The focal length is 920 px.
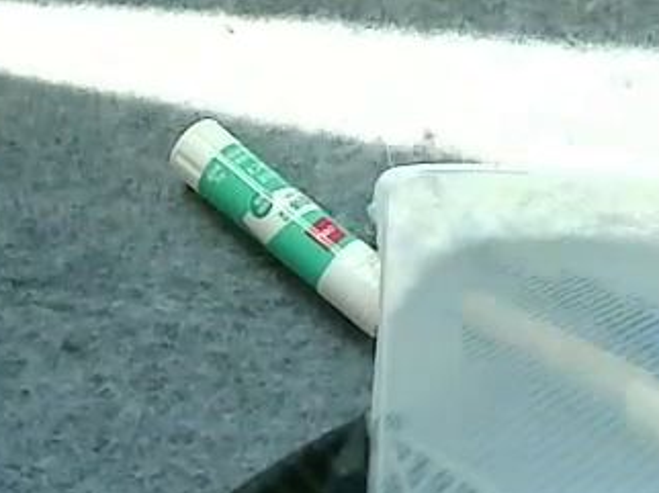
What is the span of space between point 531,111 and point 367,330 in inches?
3.36

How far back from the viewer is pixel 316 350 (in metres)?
0.272

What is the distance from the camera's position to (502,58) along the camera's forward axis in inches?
11.40

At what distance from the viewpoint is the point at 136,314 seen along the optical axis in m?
0.281

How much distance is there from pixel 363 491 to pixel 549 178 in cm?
15.5

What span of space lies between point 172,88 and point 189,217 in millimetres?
43

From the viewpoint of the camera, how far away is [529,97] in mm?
285

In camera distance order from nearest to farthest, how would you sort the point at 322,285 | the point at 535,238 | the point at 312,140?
the point at 535,238
the point at 322,285
the point at 312,140

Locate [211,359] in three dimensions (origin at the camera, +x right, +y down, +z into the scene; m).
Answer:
(-0.035, 0.033, 0.275)

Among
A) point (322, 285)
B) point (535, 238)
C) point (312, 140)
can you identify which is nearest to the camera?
point (535, 238)

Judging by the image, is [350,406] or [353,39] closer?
[350,406]

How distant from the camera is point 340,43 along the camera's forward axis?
29.7 centimetres

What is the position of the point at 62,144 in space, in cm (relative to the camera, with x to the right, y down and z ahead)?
(-8.3, -3.2, 29.9)

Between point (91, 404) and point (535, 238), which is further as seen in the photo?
point (91, 404)

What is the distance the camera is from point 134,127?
297mm

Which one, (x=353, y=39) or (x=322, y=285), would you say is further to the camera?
(x=353, y=39)

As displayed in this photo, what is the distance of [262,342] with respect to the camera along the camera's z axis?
0.274 meters

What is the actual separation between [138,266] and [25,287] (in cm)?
3.5

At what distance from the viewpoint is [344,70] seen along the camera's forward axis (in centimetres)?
29.4

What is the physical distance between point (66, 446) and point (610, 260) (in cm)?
16.3

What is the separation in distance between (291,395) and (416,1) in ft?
0.428

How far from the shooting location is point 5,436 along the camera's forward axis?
0.276 metres

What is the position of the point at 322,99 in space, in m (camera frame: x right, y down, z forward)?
(-0.002, -0.046, 0.293)
